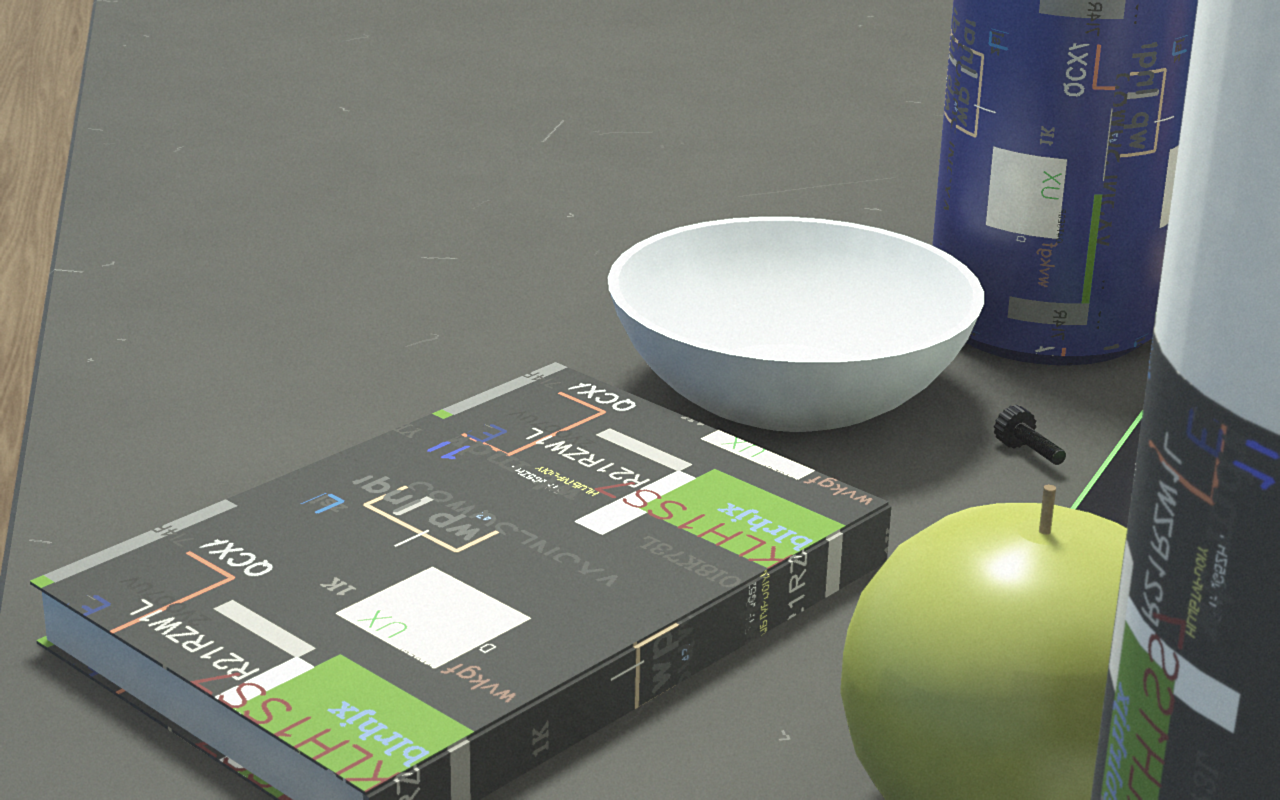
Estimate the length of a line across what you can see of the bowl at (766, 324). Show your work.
Real span ≈ 10.1 cm
Endpoints: (622, 324), (973, 324)
Span in the image = 973 − 622 = 351 px
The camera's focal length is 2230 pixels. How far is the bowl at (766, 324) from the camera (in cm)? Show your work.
Distance from the camera = focal length × real span / span in the image = 2230 × 10.1 / 351 = 64.2 cm
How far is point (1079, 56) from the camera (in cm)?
65.5
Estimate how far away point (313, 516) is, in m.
0.567
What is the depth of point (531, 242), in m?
0.789
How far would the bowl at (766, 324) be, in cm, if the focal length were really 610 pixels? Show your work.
Distance from the camera = focal length × real span / span in the image = 610 × 10.1 / 351 = 17.6 cm
